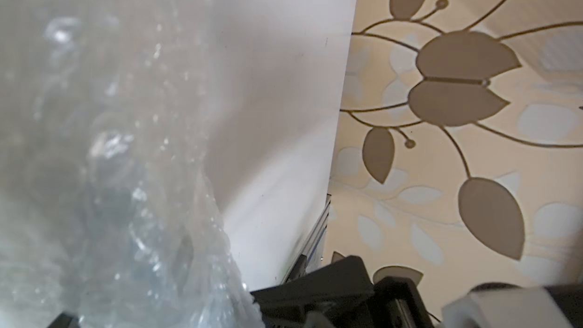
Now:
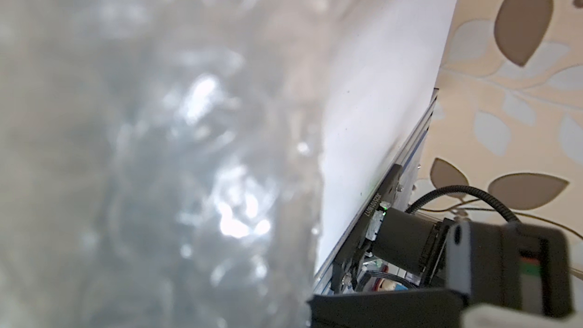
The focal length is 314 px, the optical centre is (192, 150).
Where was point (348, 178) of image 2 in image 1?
[264, 261]
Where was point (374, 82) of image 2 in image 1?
[280, 188]
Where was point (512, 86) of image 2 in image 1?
[378, 197]
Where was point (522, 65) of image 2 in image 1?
[382, 182]
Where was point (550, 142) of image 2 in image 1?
[407, 241]
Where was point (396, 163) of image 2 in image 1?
[302, 254]
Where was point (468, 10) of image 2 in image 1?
[345, 140]
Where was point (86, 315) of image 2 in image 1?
moved
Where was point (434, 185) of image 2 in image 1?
hidden
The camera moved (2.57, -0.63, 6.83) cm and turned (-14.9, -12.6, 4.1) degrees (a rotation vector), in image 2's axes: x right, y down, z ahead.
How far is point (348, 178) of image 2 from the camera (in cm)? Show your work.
Same point in image 1: (264, 261)
Lens distortion: small, but non-square pixels can throw off triangulation
Depth by eye: about 28.9 cm
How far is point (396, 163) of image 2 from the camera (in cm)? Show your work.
Same point in image 1: (302, 254)
Lens distortion: small, but non-square pixels can throw off triangulation
Depth by eye: about 44.1 cm
